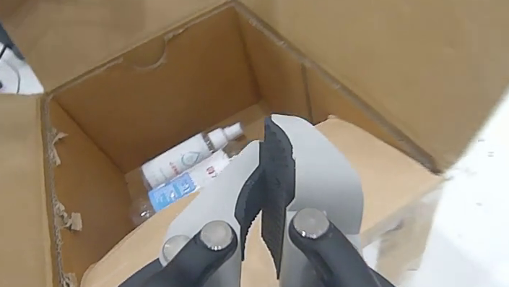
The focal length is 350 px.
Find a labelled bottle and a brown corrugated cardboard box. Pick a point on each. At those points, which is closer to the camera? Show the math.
Labelled bottle: pixel (190, 152), depth ~ 42.6 cm
Brown corrugated cardboard box: pixel (395, 17), depth ~ 21.9 cm
Comparison: 21.9 < 42.6
Answer: brown corrugated cardboard box
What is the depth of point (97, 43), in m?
0.365
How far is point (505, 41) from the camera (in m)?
0.169
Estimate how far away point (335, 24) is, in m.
0.263
